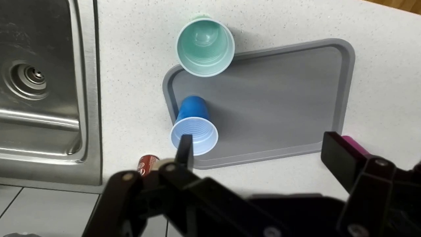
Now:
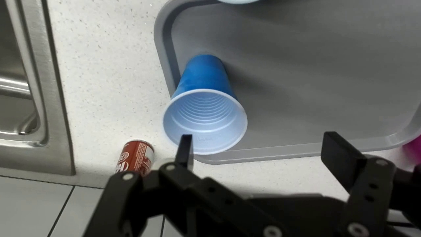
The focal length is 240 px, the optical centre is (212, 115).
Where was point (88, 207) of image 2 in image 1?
hidden
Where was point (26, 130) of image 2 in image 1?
[72, 151]
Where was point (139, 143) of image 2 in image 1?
[150, 156]
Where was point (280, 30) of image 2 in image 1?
[237, 80]
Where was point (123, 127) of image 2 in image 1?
[139, 145]
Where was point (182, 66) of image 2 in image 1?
[179, 103]
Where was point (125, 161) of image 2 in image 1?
[142, 168]
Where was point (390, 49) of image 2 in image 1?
[304, 88]
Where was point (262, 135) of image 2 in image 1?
[235, 146]
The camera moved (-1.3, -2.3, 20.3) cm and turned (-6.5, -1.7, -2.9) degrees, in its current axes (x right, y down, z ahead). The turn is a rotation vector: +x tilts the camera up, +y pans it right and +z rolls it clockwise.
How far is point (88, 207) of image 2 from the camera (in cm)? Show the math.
In image 1: hidden, so can't triangulate
Depth ≈ 49.8 cm
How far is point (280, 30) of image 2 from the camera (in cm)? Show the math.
In image 1: (237, 80)
Lens distortion: small
Corrected for the turn = (237, 80) rotated by (6.5, 1.7, 2.9) degrees = (247, 53)
Parallax in x = 247 − 280 = -33 px
Pixels from centre = 247 − 212 = 35 px
Depth = (focal length × move right − pixels from centre × move ahead) / parallax = (240 × (-1.3) − 35 × 20.3) / (-33) = (-312 − 710.5) / (-33) = -1022.5 / (-33) = 31.0 cm
